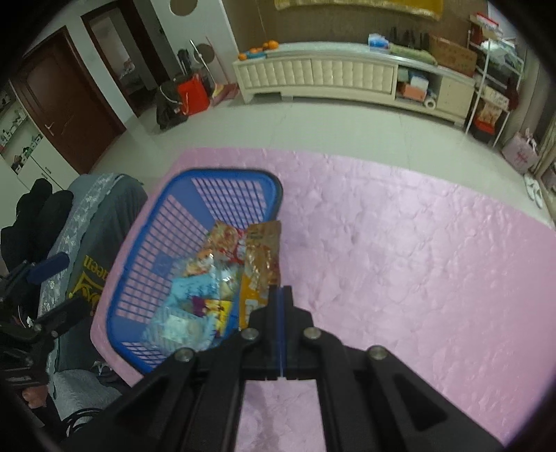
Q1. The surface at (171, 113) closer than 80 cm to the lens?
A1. No.

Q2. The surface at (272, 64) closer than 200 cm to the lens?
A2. Yes.

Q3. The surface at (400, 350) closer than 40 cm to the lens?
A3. Yes.

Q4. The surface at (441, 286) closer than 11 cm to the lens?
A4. No.

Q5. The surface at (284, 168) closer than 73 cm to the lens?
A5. Yes.

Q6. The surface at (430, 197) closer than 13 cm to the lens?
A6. No.

